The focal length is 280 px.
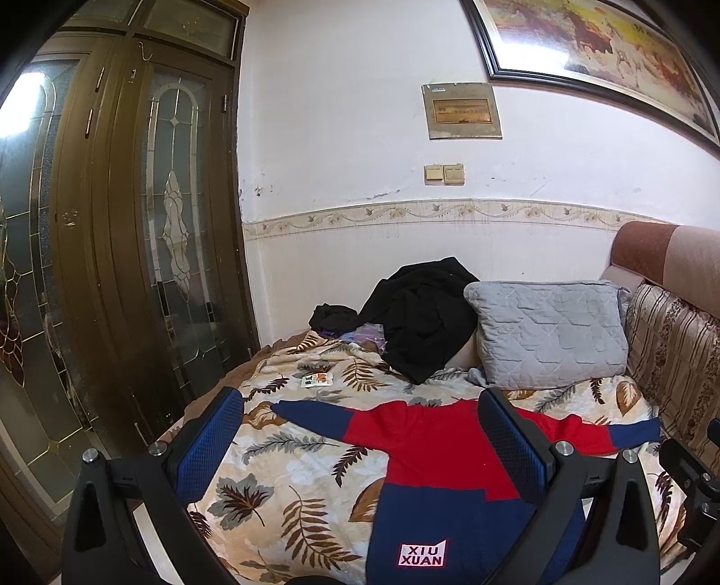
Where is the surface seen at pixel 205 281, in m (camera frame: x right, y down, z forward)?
(-0.737, -0.134, 1.181)

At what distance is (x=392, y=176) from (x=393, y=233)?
0.262 metres

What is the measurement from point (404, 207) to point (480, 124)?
53.5 centimetres

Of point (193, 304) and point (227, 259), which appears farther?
point (227, 259)

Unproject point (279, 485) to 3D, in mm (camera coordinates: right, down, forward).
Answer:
(-163, 358, 463)

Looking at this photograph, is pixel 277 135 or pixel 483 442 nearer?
pixel 483 442

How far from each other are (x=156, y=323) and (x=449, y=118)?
1.528 meters

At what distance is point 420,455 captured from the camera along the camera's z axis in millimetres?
534

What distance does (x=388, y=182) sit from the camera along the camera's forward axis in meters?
1.139

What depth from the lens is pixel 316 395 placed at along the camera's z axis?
795 millimetres

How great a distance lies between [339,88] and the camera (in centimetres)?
105.1

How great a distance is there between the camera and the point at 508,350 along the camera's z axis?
729 millimetres

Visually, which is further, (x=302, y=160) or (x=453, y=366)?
(x=302, y=160)

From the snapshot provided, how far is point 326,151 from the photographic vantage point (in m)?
1.186

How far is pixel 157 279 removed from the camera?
0.916m

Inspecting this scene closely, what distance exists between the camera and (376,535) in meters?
0.348

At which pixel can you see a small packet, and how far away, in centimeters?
(317, 380), 86.8 centimeters

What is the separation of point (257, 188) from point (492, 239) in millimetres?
1240
